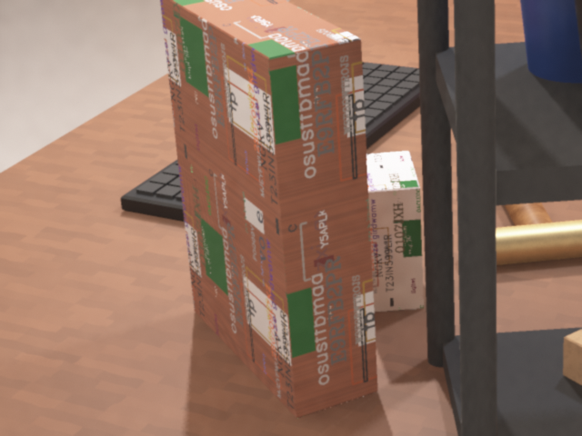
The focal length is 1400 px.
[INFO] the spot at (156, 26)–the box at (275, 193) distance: 299 centimeters.
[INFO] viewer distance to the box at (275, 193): 77 centimeters.
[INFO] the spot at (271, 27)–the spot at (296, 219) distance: 11 centimeters.
